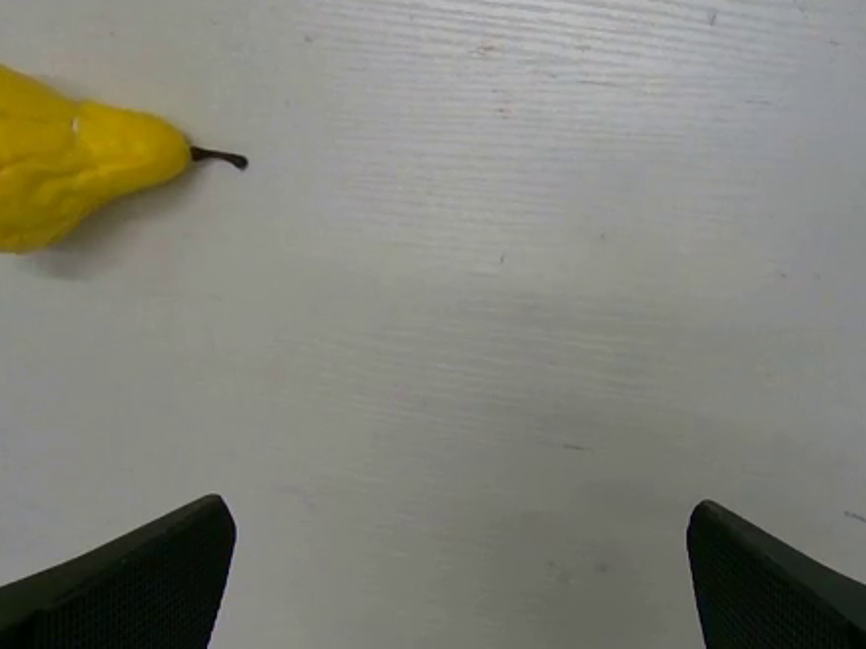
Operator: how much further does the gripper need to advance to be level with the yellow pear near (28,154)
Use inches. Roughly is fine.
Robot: The yellow pear near (28,154): 6 in.
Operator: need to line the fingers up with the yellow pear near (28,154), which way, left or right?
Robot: Easy: left.
